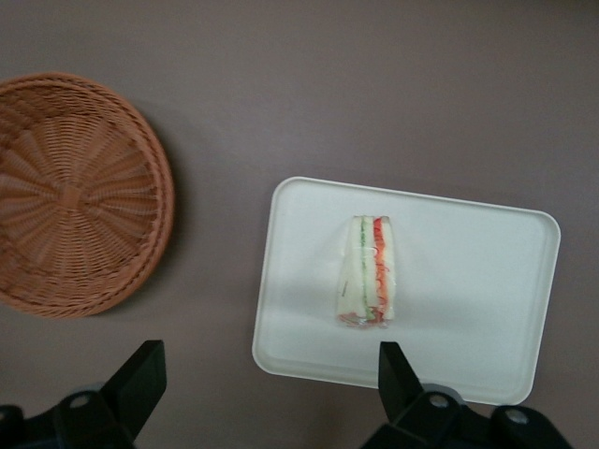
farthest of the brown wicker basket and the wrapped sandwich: the brown wicker basket
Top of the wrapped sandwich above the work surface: 10.4 cm
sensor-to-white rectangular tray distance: 48.5 cm
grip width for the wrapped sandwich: 6.6 cm
